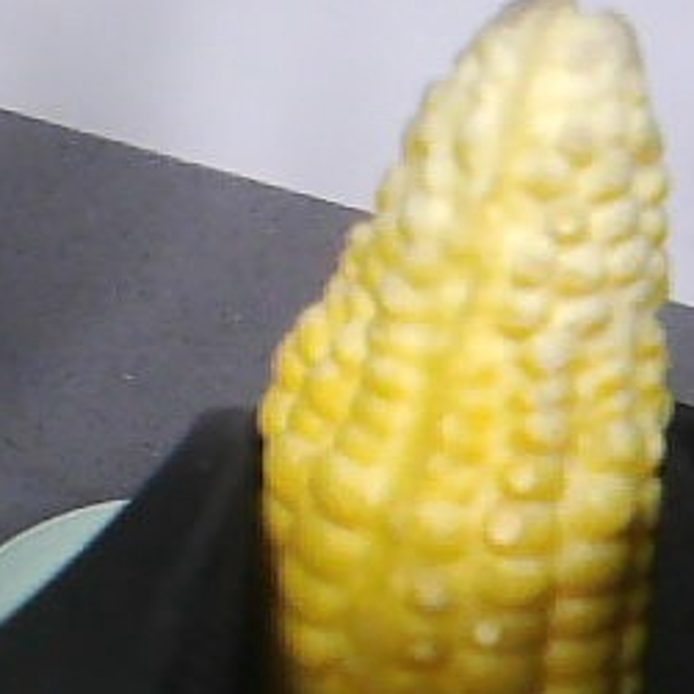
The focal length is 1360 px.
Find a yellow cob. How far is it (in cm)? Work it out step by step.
Position in the image: (468, 405)
Edge pixels: (263, 427), (661, 448)
Span in pixels = √((661 - 263)² + (448 - 427)²) = 399 px
Real span ≈ 3.3 cm
Depth = focal length × real span / span in pixels = 1360 × 3.3 / 399 = 11.2 cm
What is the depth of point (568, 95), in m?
0.11
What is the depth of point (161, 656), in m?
0.08
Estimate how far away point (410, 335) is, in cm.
10.7
